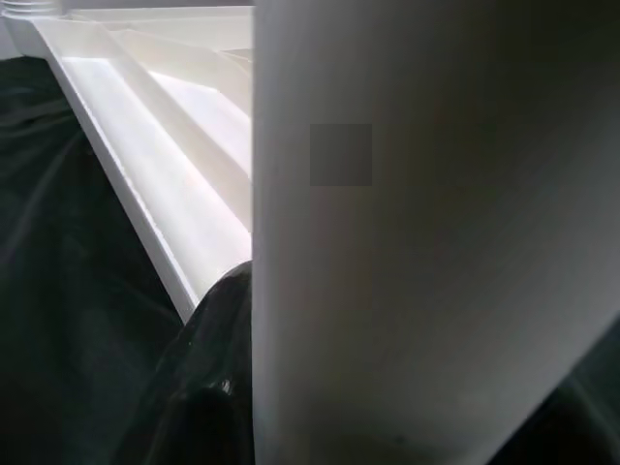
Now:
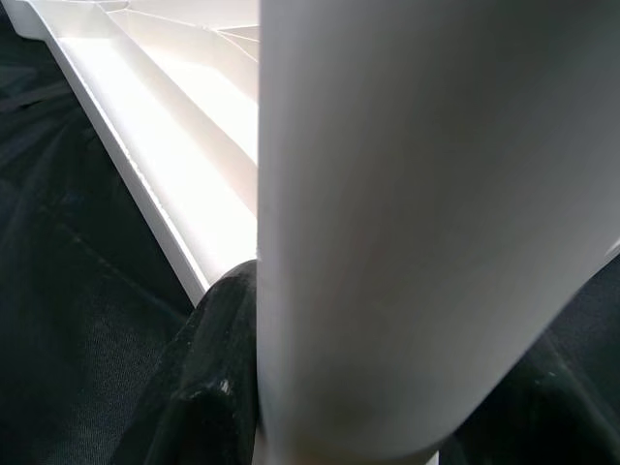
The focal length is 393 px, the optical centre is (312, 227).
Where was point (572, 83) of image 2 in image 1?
out of view
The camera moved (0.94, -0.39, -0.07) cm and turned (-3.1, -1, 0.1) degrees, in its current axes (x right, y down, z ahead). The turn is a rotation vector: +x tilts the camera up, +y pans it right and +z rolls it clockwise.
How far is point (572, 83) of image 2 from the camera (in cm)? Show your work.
Match in image 1: out of view, so can't triangulate
Estimated depth ≈ 4.5 cm
